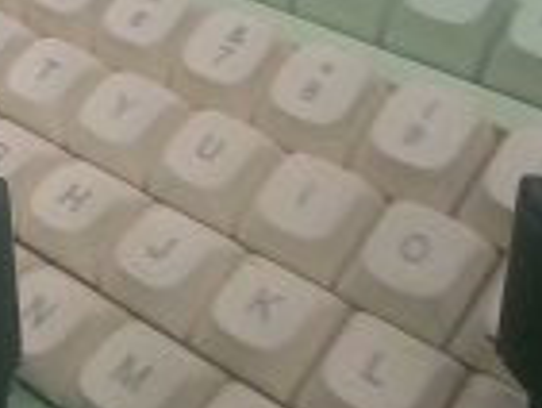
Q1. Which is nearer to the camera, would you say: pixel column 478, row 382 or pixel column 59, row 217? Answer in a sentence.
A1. Of pixel column 478, row 382 and pixel column 59, row 217, nearest the camera position is pixel column 478, row 382.

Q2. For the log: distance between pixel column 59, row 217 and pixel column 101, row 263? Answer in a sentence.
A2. Pixel column 59, row 217 and pixel column 101, row 263 are 1.1 cm apart.

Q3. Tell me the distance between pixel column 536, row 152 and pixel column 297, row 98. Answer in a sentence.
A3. The segment joining pixel column 536, row 152 and pixel column 297, row 98 has a length of 3.8 cm.

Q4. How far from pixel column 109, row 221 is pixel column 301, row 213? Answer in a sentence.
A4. A string stretched from pixel column 301, row 213 to pixel column 109, row 221 would measure 3.1 cm.

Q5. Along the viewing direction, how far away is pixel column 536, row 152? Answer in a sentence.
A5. Pixel column 536, row 152 sits 12.7 cm from the camera.

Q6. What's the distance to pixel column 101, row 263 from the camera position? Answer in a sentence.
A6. The estimated depth of pixel column 101, row 263 from the camera is 13.0 cm.

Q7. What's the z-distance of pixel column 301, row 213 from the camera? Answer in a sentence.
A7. The estimated depth of pixel column 301, row 213 from the camera is 12.9 cm.

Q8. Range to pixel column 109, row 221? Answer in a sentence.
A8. The z-distance from the camera to pixel column 109, row 221 is 13.2 cm.

